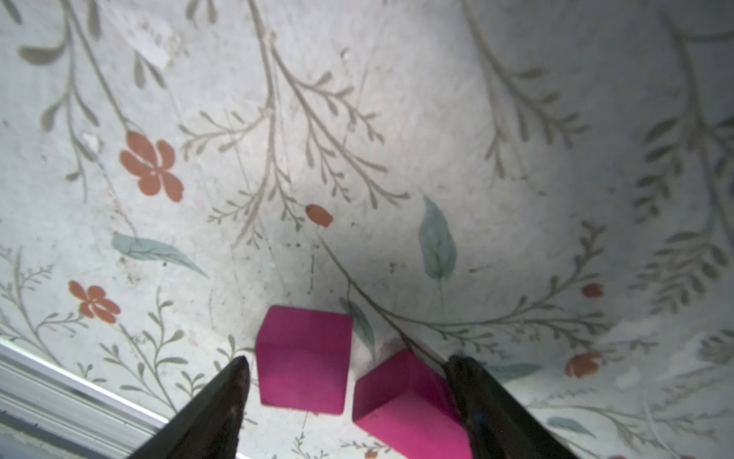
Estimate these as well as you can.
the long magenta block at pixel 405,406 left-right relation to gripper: right
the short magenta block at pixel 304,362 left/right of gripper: left
